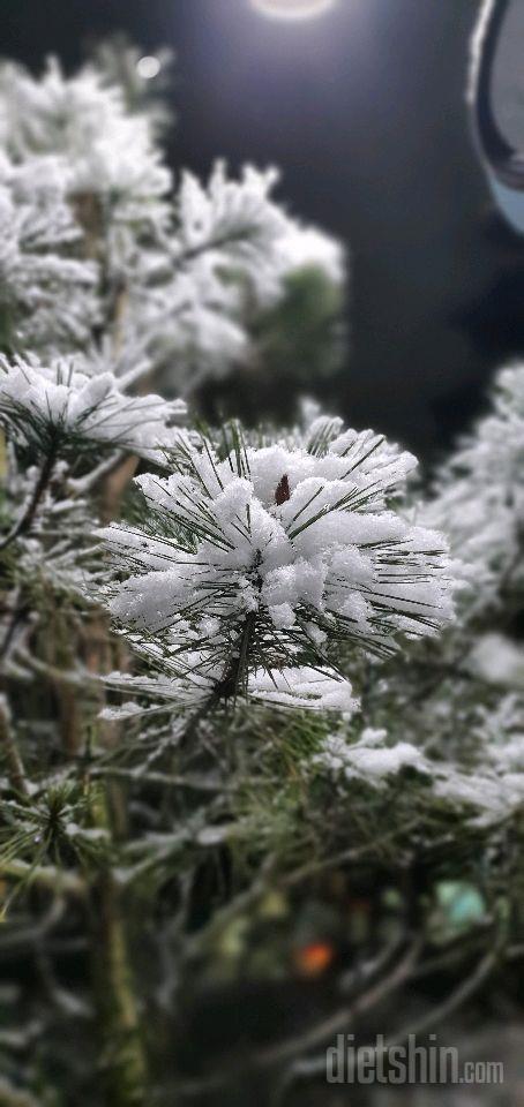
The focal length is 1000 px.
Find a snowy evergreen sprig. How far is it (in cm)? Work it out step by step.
Location: (275, 560)
Opposite edges: (112, 588), (441, 536)
Size in the image = √((441 - 112)² + (588 - 536)²) = 333 px
Actual size ≈ 18.0 cm
Distance from the camera = focal length · actual size / size in the image = 1000 · 18.0 / 333 = 54.1 cm
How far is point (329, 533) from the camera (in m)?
0.520
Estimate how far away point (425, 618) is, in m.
0.552
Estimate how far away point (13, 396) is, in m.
0.614
